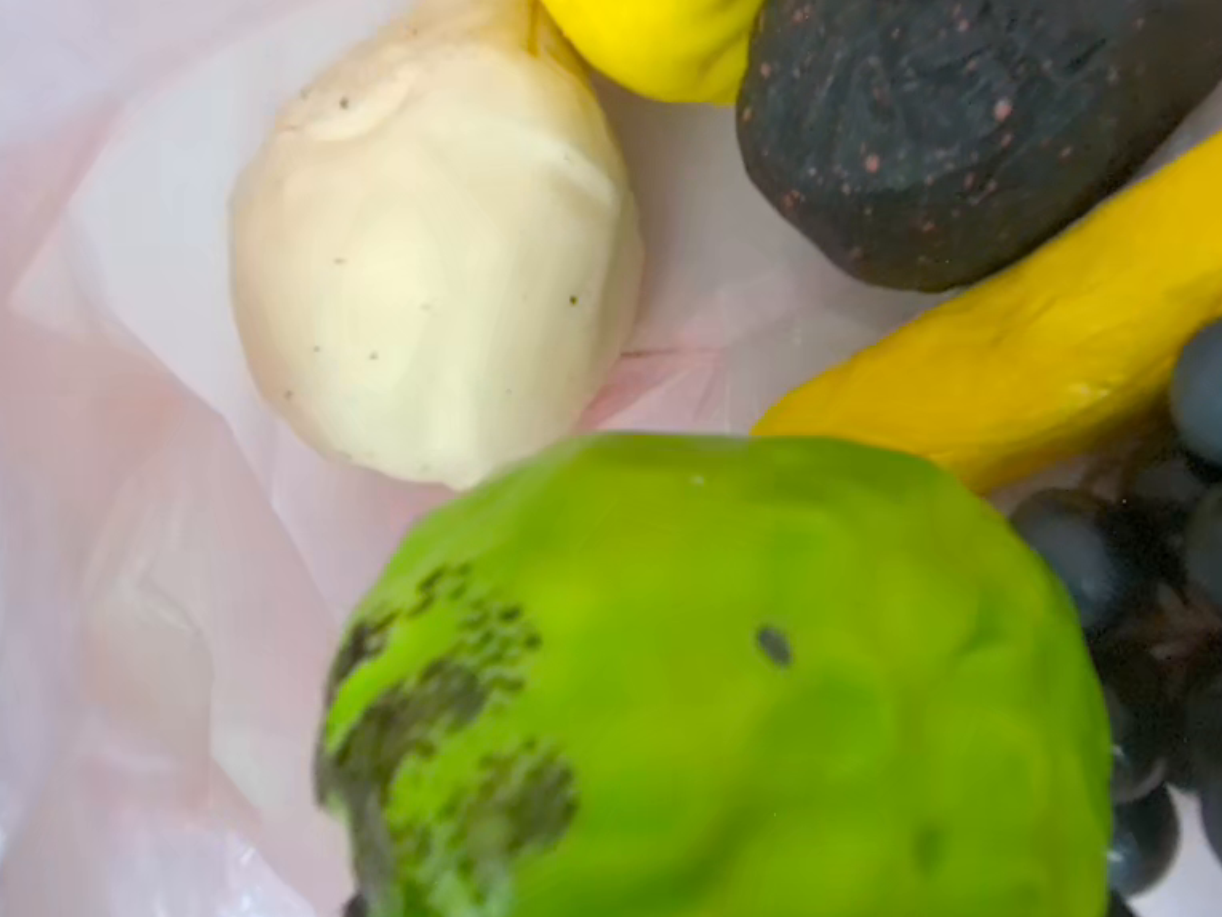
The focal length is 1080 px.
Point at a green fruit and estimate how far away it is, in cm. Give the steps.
Location: (715, 751)
Endpoints: (352, 838), (1107, 838)
Span in pixels = 1107 − 352 = 755 px
True span ≈ 5.5 cm
Depth = focal length × true span ÷ span in pixels = 1080 × 5.5 ÷ 755 = 7.9 cm
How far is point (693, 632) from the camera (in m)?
0.08
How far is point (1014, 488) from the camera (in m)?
0.15
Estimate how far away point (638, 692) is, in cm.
7.4
